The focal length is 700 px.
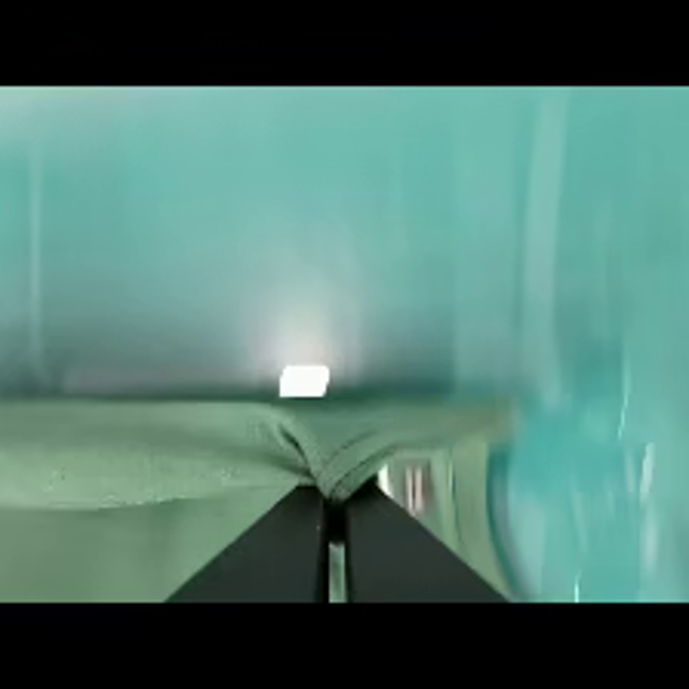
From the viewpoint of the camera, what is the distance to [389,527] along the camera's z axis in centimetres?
13.0

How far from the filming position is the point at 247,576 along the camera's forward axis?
0.365ft

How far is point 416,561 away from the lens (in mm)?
115

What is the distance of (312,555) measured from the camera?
123mm

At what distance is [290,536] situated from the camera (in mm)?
127

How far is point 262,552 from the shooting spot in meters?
0.120

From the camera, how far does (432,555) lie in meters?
0.118
